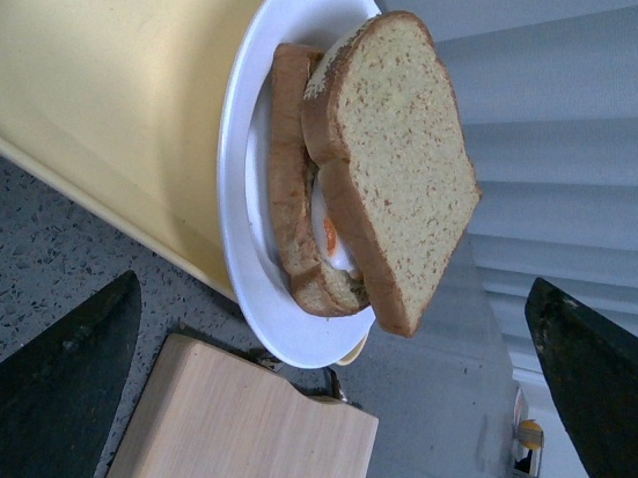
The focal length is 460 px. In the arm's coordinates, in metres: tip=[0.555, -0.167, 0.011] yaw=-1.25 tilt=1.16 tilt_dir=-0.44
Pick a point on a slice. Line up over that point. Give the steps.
Slice: pixel (380, 116)
Going straight down, the gripper lands at: (58, 289)
Error right in the picture ≈ 0.084 m
Error up in the picture ≈ 0.075 m
Picture right, in the arm's axes = (cos(yaw), sin(yaw)) = (cos(-1.25), sin(-1.25)) = (0.315, -0.949)
Picture up, in the arm's axes = (-sin(yaw), cos(yaw)) = (0.949, 0.315)
Move = error right · picture right + error up · picture up = 0.084 · (0.315, -0.949) + 0.075 · (0.949, 0.315) = (0.098, -0.056) m
Target = tip + move = (0.555, -0.167) + (0.098, -0.056) = (0.653, -0.223) m
Length of the move = √(0.098² + (-0.056)²) = 0.113 m
Lined up already (within 0.02 m)? 0.113 ≥ 0.02, so no
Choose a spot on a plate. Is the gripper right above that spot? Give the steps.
Plate: pixel (319, 4)
Going straight down, the gripper lands at: (58, 289)
Error right in the picture ≈ 0.076 m
Error up in the picture ≈ 0.134 m
Picture right, in the arm's axes = (cos(yaw), sin(yaw)) = (cos(-1.25), sin(-1.25)) = (0.315, -0.949)
Picture up, in the arm's axes = (-sin(yaw), cos(yaw)) = (0.949, 0.315)
Move = error right · picture right + error up · picture up = 0.076 · (0.315, -0.949) + 0.134 · (0.949, 0.315) = (0.151, -0.030) m
Target = tip + move = (0.555, -0.167) + (0.151, -0.030) = (0.706, -0.197) m
Length of the move = √(0.151² + (-0.030)²) = 0.154 m
Lined up (within 0.02 m)? 0.154 ≥ 0.02, so no
